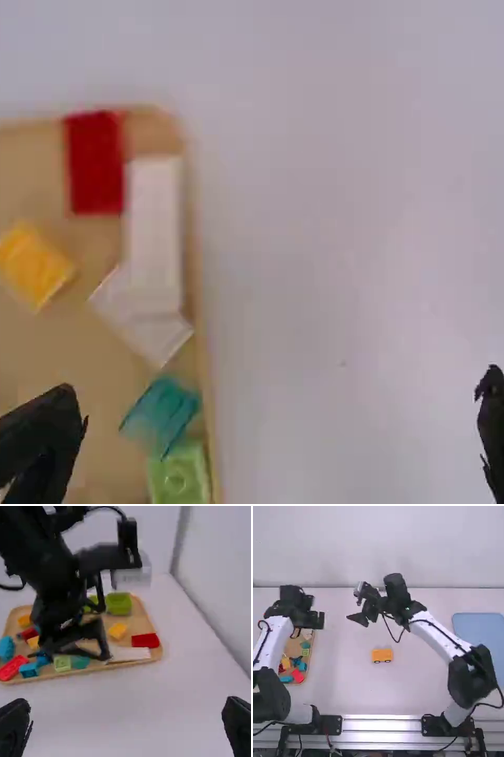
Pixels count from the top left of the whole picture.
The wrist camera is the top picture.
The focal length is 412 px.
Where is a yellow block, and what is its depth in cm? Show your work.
Pixel: (31, 264)
Edges: (3, 234), (58, 290)
Apparent size = sqrt((58 - 3)^2 + (290 - 234)^2) = 78 px
Actual size: about 4.9 cm
Distance from the camera = focal length * actual size / apparent size = 412 * 4.9 / 78 = 25.9 cm
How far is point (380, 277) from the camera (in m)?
0.267
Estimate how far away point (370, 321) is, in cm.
26.6
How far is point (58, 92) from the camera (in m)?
0.280
